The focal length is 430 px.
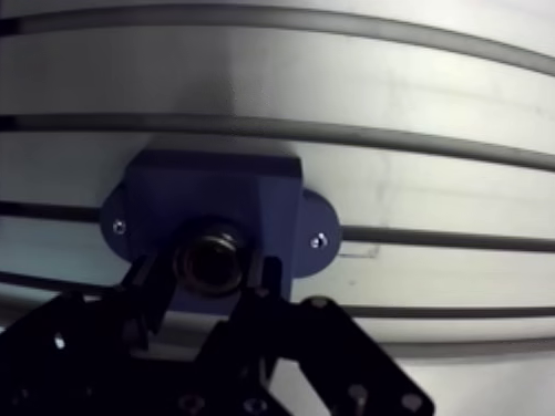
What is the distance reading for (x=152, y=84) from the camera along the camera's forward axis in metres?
0.179

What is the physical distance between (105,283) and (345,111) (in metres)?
0.161

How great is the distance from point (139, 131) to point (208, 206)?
5.2 cm

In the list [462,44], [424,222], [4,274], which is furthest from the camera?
[4,274]

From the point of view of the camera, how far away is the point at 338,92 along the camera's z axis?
0.180m

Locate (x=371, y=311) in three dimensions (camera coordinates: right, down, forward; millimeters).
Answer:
(54, 60, 236)

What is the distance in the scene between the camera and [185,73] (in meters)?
0.177

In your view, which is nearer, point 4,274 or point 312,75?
point 312,75

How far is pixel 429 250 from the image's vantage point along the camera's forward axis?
213 millimetres

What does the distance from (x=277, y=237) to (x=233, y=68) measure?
0.076 m

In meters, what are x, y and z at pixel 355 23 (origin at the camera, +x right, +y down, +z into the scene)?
(0.034, -0.081, 0.172)

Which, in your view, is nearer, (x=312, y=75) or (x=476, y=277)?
(x=312, y=75)

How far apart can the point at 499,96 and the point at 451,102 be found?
2.6 centimetres

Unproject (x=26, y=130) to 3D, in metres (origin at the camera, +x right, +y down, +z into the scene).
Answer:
(-0.130, -0.041, 0.190)

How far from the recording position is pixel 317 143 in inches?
7.50

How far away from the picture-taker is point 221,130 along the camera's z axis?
7.59 inches

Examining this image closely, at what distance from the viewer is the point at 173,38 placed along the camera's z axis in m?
0.170

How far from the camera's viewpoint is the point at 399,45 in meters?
0.170

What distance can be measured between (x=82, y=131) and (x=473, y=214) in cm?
20.1

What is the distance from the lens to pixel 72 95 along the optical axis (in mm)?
180

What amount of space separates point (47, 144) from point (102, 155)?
32 millimetres

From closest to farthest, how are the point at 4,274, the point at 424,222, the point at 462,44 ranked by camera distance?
1. the point at 462,44
2. the point at 424,222
3. the point at 4,274
